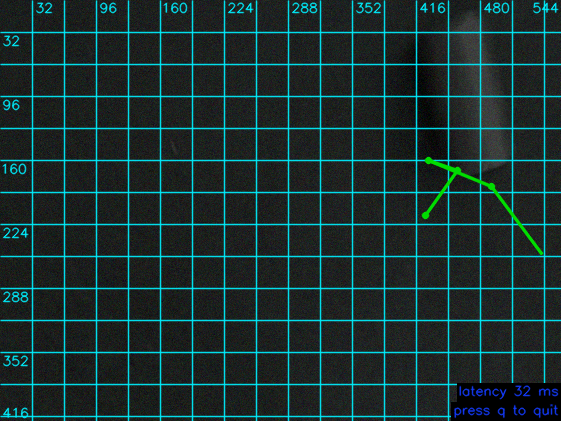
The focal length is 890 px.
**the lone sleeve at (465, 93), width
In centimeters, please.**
~1.8 cm

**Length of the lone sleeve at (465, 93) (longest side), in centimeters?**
~3.8 cm

